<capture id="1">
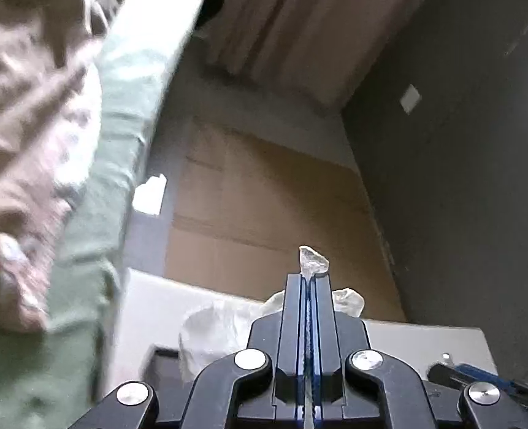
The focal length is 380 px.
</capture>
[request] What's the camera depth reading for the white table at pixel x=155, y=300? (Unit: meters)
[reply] 0.300
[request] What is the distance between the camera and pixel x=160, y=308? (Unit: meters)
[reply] 0.296
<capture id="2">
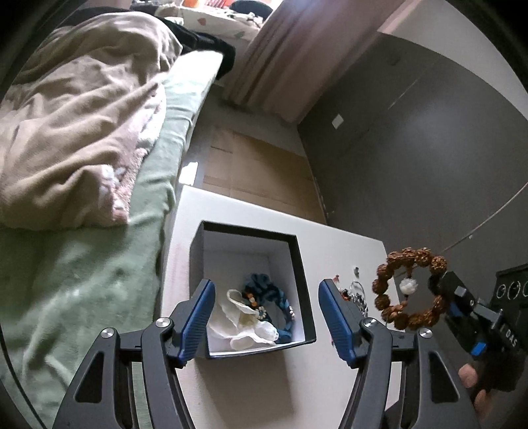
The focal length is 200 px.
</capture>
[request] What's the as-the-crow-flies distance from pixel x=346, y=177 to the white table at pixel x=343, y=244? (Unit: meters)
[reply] 0.805
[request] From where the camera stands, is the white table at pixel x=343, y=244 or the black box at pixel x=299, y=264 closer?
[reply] black box
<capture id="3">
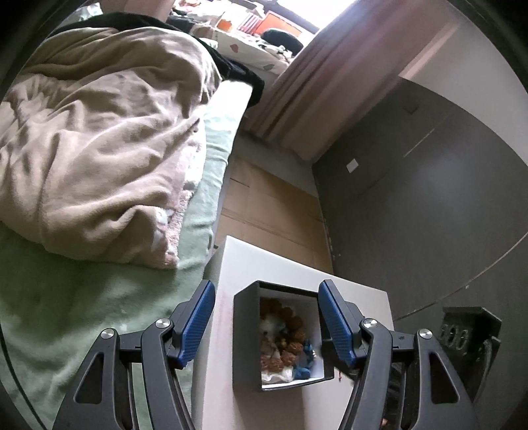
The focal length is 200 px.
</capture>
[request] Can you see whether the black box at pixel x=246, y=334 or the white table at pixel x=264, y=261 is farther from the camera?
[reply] white table
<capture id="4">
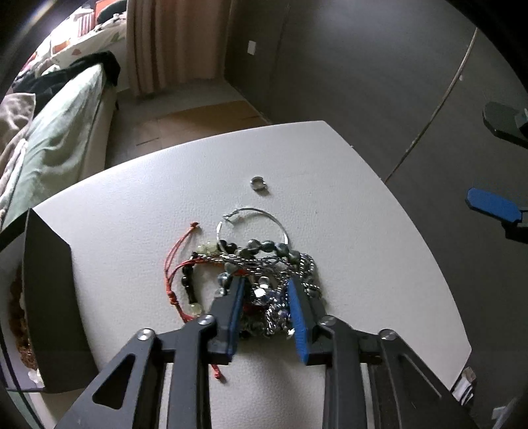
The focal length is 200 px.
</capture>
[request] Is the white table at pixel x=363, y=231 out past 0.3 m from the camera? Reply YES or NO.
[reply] NO
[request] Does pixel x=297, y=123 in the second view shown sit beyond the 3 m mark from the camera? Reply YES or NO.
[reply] NO
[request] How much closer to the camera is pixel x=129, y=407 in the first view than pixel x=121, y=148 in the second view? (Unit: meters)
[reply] 0.133
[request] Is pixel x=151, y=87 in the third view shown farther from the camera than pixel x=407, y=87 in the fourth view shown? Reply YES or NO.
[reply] NO
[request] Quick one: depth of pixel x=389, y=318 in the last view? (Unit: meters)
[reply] 0.128
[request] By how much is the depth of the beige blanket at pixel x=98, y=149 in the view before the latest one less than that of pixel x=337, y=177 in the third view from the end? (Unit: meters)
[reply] 0.933
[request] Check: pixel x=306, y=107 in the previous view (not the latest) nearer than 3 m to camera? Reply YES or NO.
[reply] YES
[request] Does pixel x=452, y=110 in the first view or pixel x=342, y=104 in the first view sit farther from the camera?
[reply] pixel x=342, y=104 in the first view
